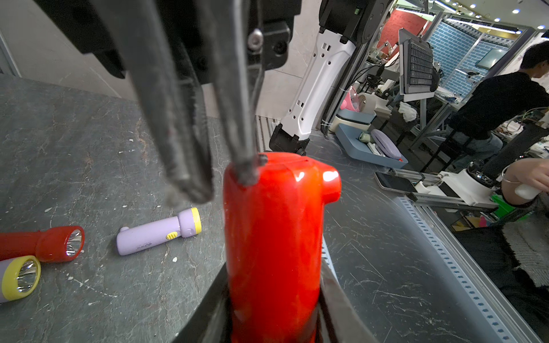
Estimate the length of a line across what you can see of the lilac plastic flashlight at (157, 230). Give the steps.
Real size ≈ 3.6 cm
Edge pixels: (155, 221), (161, 243)
Size in the image = √((161 - 155)² + (243 - 221)²) = 23 px
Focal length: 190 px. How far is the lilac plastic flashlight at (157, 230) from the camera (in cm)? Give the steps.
Distance from the camera = focal length · real size / size in the image = 190 · 3.6 / 23 = 29.7 cm
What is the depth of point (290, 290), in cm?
6.1
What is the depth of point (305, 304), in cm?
6.4
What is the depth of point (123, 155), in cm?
44.3
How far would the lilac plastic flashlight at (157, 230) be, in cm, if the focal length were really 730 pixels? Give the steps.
Distance from the camera = focal length · real size / size in the image = 730 · 3.6 / 23 = 114.3 cm
